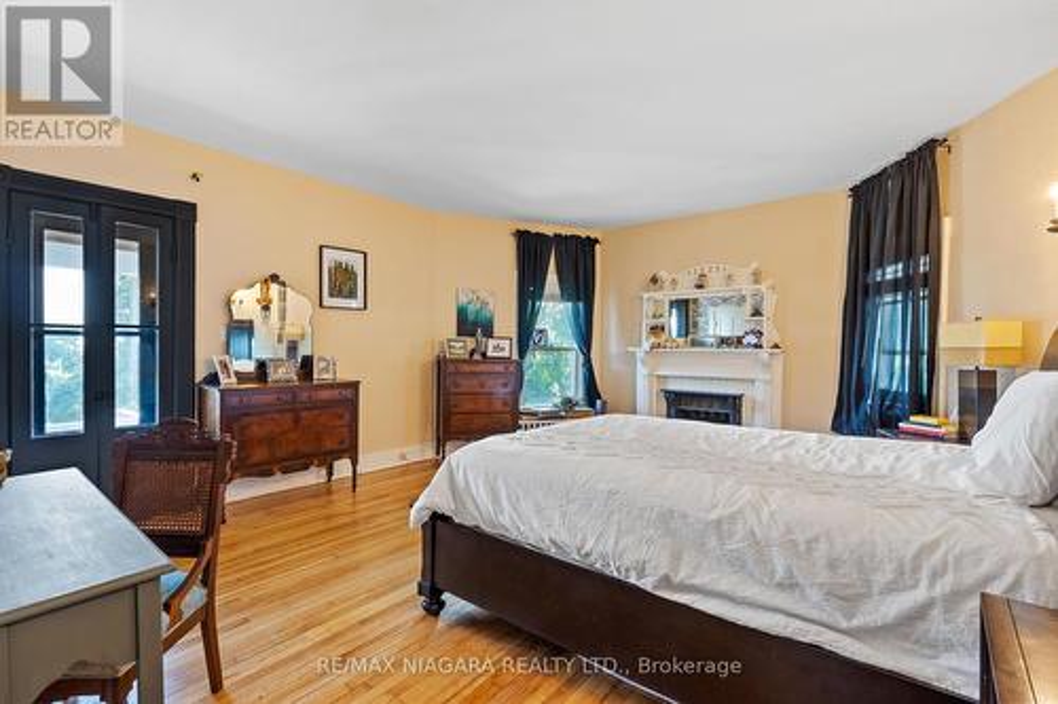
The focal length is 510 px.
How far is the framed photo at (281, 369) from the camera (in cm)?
395.2
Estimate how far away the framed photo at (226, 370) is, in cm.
365.0
